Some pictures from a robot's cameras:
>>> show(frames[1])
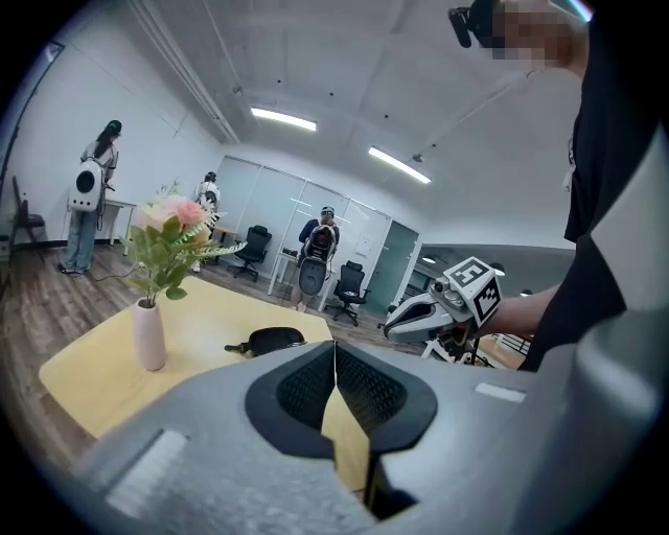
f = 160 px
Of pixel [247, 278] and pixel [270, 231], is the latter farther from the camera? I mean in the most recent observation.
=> Yes
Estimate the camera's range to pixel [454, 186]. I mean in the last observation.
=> Seen from the camera, pixel [454, 186] lies at a depth of 10.1 feet.
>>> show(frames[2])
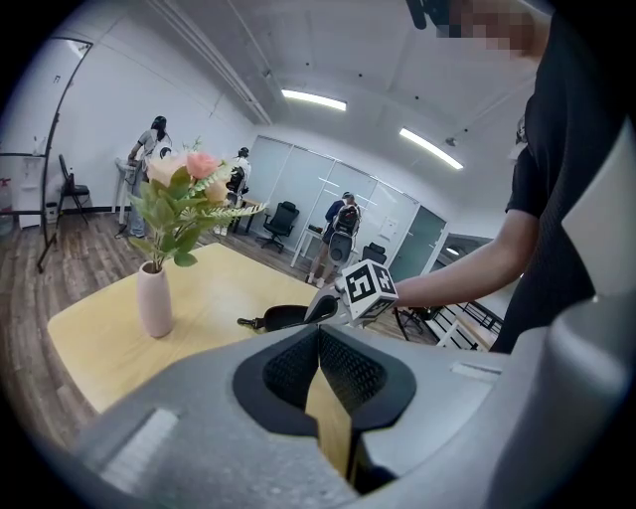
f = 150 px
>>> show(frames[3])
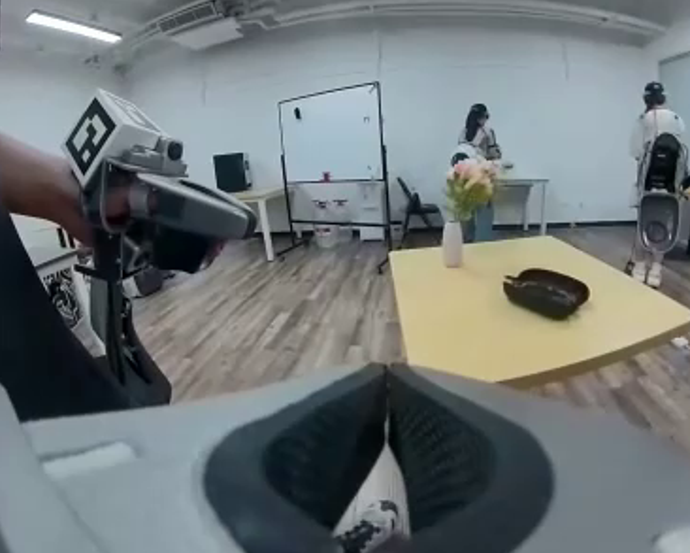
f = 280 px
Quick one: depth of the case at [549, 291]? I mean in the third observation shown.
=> The case at [549, 291] is at a depth of 1.7 feet.
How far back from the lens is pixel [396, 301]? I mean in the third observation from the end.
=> From the lens, pixel [396, 301] is about 12.7 feet away.
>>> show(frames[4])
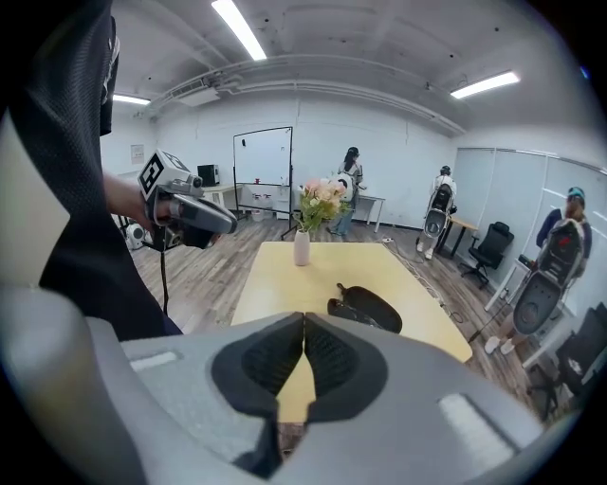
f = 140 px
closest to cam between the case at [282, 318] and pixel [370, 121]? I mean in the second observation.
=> Comparing how far the case at [282, 318] and pixel [370, 121] are from the camera, the nearer is the case at [282, 318].
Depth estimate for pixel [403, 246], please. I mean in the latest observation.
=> Seen from the camera, pixel [403, 246] lies at a depth of 8.2 feet.
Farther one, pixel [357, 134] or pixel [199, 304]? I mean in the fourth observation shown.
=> Out of pixel [357, 134] and pixel [199, 304], the one further from the camera is pixel [357, 134].
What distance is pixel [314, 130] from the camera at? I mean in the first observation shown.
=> The image puts pixel [314, 130] at a depth of 7.4 feet.
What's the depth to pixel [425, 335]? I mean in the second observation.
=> The z-distance from the camera to pixel [425, 335] is 7.4 feet.
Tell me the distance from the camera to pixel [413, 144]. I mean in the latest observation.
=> The depth of pixel [413, 144] is 8.2 feet.
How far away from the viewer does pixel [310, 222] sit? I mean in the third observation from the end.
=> The camera's distance to pixel [310, 222] comes out to 11.5 feet.
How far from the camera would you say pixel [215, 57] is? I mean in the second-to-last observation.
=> Relative to the camera, pixel [215, 57] sits at a depth of 11.1 feet.
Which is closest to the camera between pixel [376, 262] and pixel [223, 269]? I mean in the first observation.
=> Looking at pixel [376, 262] and pixel [223, 269], the camera sits closer to pixel [223, 269].
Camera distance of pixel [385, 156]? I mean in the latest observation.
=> The estimated depth of pixel [385, 156] from the camera is 8.9 feet.
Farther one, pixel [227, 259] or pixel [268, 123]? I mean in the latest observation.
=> Of pixel [227, 259] and pixel [268, 123], the one sitting further away is pixel [268, 123].
